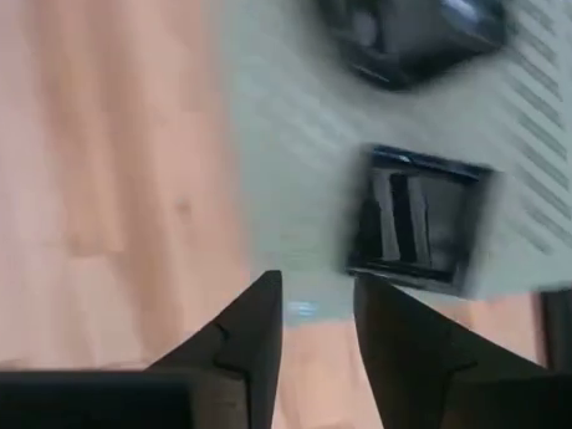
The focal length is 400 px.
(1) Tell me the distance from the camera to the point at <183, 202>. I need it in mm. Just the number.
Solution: 339
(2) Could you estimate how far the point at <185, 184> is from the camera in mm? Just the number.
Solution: 338
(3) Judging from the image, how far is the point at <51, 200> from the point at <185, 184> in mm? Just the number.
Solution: 113
